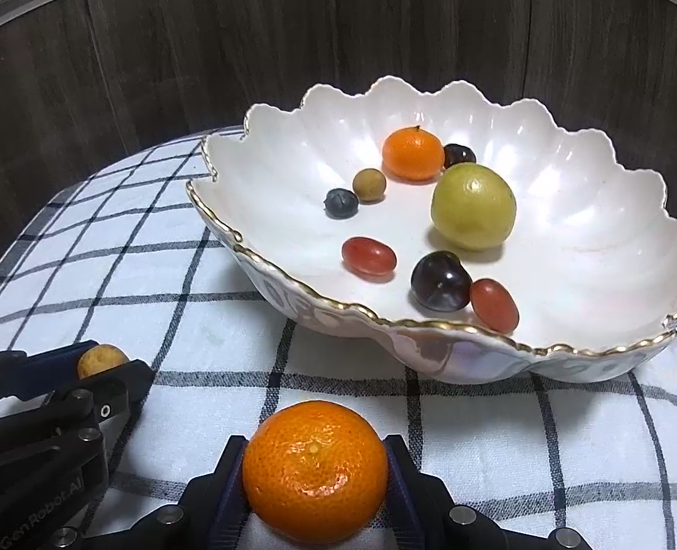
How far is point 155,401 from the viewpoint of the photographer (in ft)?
0.467

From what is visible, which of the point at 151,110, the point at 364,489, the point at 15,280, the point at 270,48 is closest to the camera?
the point at 364,489

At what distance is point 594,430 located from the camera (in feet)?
0.400

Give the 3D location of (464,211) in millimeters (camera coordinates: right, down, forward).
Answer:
(63, -34, 178)

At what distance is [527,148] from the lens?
262 mm

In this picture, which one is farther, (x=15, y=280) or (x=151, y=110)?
(x=151, y=110)

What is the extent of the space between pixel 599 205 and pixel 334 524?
0.844 ft

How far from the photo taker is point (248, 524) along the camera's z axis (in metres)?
0.103

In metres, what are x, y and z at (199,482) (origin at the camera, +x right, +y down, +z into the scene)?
(-0.037, 0.054, 0.082)

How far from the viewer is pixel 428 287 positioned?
0.525 feet

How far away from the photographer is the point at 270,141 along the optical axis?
0.239 m

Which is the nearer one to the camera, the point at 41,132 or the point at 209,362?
the point at 209,362

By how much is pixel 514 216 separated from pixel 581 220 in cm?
8.9

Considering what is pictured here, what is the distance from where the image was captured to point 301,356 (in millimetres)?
161

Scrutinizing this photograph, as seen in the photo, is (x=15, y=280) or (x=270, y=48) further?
(x=270, y=48)

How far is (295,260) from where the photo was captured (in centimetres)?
19.0

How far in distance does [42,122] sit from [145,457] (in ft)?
1.644

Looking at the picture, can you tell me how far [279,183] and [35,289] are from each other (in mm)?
196

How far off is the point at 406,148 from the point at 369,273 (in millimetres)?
120

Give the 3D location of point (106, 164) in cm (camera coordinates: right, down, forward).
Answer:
(-34.3, -18.6, 46.6)

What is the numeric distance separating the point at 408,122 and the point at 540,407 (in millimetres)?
242

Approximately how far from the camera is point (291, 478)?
0.085 m

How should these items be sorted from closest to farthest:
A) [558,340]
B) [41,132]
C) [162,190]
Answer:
[558,340], [162,190], [41,132]
